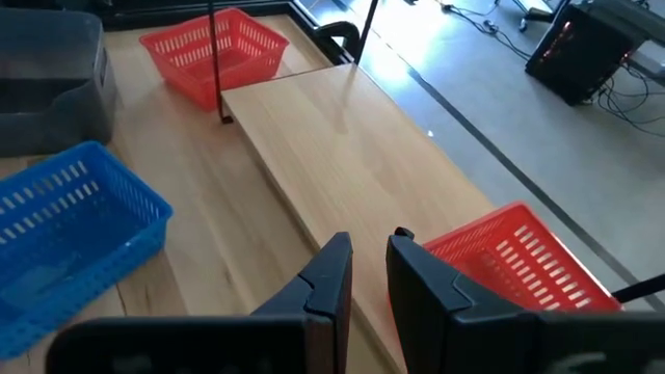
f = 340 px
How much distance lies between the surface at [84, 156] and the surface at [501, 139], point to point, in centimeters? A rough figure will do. 204 cm
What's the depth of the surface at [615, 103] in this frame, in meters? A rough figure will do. About 2.44 m from the camera.
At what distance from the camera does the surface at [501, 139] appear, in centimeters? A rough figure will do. About 196 cm from the camera.
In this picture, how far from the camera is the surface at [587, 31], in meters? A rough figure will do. The camera is 2.15 m from the surface at [587, 31].
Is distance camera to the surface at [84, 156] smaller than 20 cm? No.
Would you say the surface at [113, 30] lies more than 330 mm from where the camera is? Yes.
